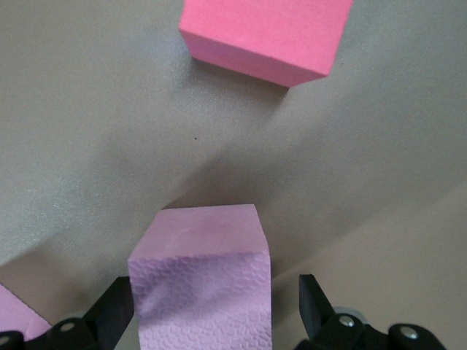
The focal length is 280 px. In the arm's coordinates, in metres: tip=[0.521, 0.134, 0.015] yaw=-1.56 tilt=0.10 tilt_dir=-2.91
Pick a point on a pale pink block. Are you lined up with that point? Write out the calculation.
Pale pink block: pixel (201, 288)
Spot straight below the gripper: (216, 278)
Error right in the picture ≈ -0.004 m
Error up in the picture ≈ 0.023 m, after correcting for the viewing angle (in raw pixels, the point is below the landing spot)
Picture right, in the arm's axes = (cos(yaw), sin(yaw)) = (cos(-1.56), sin(-1.56)) = (0.011, -1.000)
Picture up, in the arm's axes = (-sin(yaw), cos(yaw)) = (1.000, 0.011)
Move = error right · picture right + error up · picture up = -0.004 · (0.011, -1.000) + 0.023 · (1.000, 0.011) = (0.023, 0.004) m
Target = tip + move = (0.521, 0.134) + (0.023, 0.004) = (0.544, 0.138) m
Length of the move = √(0.023² + 0.004²) = 0.023 m
Lined up (within 0.02 m)? 0.023 ≥ 0.02, so no
